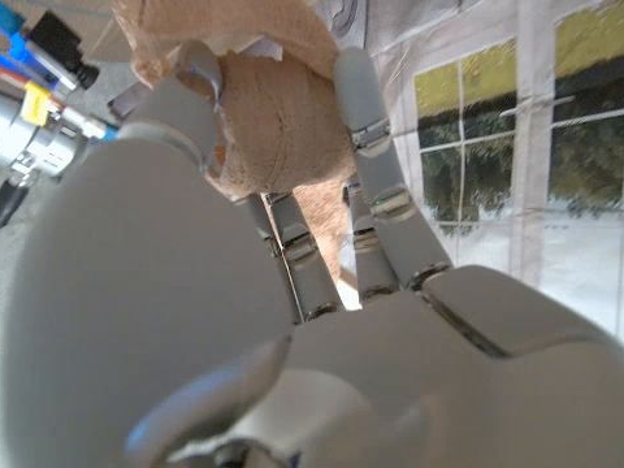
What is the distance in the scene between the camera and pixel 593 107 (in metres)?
0.41

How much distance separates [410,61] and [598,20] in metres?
0.24

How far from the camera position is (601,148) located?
40.3cm

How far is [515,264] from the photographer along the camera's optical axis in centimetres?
47.0

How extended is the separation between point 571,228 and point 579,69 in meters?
0.19

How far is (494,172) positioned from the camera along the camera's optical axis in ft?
1.61

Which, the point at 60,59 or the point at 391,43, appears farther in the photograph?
the point at 391,43

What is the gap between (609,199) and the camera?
396mm

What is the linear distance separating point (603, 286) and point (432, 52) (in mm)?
412

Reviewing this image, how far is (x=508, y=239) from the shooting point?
1.561 feet

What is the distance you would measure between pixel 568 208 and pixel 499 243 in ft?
0.30

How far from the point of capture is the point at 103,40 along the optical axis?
0.60 meters

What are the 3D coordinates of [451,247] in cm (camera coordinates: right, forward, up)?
(25.0, 54.7, -2.4)

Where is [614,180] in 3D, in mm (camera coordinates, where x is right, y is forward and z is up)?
(372, 393, 61)

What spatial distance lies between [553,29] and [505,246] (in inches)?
10.97

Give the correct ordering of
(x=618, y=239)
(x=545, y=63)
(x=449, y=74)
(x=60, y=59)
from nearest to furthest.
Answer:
(x=60, y=59)
(x=618, y=239)
(x=545, y=63)
(x=449, y=74)

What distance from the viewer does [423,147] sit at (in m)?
0.58

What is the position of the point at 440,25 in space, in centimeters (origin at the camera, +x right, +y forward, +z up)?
(21.3, 51.6, 32.3)

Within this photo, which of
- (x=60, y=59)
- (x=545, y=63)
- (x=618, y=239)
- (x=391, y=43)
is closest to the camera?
(x=60, y=59)

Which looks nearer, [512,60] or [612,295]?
[612,295]

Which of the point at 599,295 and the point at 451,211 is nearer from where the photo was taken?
the point at 599,295

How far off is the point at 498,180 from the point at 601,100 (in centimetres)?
13.4

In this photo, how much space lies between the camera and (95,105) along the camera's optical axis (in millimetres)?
713
